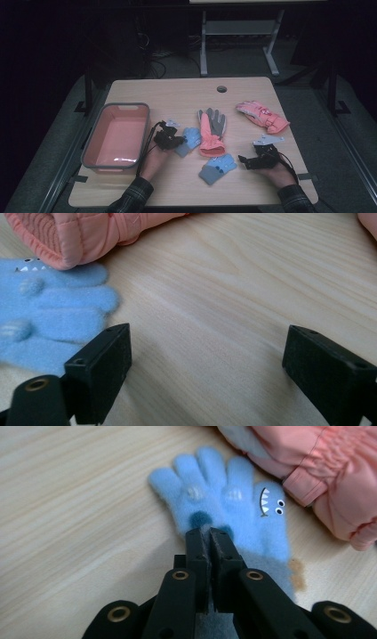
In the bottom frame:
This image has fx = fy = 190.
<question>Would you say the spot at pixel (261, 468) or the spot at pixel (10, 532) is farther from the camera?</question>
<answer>The spot at pixel (261, 468)</answer>
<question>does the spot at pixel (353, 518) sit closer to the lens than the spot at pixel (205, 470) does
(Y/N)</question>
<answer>Y</answer>
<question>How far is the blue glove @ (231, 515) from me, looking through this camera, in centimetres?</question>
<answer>Approx. 10.9 cm</answer>
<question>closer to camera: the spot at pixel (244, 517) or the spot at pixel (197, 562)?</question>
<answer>The spot at pixel (197, 562)</answer>
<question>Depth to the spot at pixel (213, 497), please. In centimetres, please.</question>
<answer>Approx. 11.2 cm</answer>
